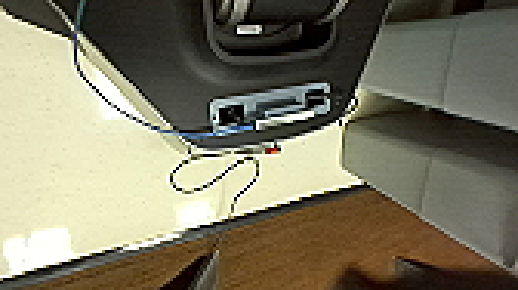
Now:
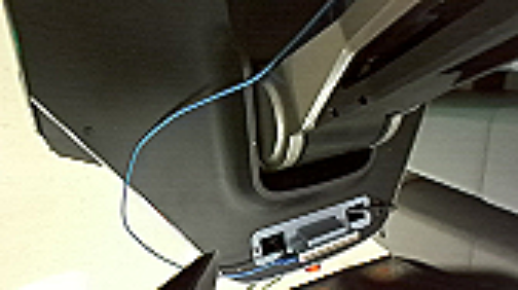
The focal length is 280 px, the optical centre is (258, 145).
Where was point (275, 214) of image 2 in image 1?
[234, 83]
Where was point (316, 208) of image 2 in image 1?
[275, 85]
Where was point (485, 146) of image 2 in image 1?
[449, 55]
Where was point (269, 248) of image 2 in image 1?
[227, 119]
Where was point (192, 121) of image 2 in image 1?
out of view
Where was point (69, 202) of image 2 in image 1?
[35, 100]
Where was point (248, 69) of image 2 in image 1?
out of view
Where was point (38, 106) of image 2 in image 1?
out of view
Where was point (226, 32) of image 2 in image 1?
out of view
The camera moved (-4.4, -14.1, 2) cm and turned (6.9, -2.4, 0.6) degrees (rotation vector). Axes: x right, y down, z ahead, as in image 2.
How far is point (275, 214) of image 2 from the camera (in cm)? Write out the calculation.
In image 1: (234, 83)
Lens distortion: small
With the camera's turn undone = (234, 83) rotated by (-6.9, 2.4, -0.6) degrees = (246, 118)
Disparity in y = 118 - 214 = -96 px
Pixels from centre = 118 - 145 = -27 px
Depth = (focal length * move down - pixels from centre * move ahead) / disparity = (280 * (-14.1) - (-27) * 2) / (-96) = (-3948 - (-54)) / (-96) = -3894 / (-96) = 40.6 cm
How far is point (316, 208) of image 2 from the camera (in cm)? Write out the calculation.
In image 1: (275, 85)
Lens distortion: small
With the camera's turn undone = (275, 85) rotated by (-6.9, 2.4, -0.6) degrees = (286, 119)
Disparity in y = 119 - 208 = -89 px
Pixels from centre = 119 - 145 = -26 px
Depth = (focal length * move down - pixels from centre * move ahead) / disparity = (280 * (-14.1) - (-26) * 2) / (-89) = (-3948 - (-52)) / (-89) = -3896 / (-89) = 43.8 cm
